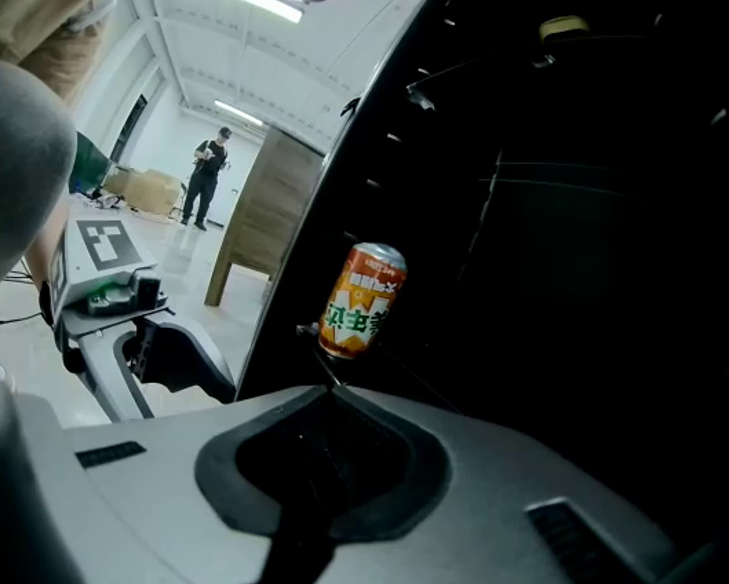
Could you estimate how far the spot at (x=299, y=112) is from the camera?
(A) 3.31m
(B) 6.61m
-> A
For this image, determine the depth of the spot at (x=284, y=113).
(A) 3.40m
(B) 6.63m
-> A
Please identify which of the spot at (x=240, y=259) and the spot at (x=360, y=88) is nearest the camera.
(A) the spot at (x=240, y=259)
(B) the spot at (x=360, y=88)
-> A
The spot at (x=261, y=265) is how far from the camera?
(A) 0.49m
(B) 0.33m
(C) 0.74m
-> C
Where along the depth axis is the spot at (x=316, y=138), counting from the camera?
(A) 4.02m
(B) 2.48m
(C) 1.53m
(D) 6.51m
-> A
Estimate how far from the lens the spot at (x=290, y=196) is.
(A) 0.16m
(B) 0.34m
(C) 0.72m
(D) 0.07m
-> C
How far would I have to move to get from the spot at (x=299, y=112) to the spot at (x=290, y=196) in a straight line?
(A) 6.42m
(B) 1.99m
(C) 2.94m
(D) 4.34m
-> D
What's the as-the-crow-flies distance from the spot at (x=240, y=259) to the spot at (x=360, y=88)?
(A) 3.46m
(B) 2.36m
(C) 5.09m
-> A
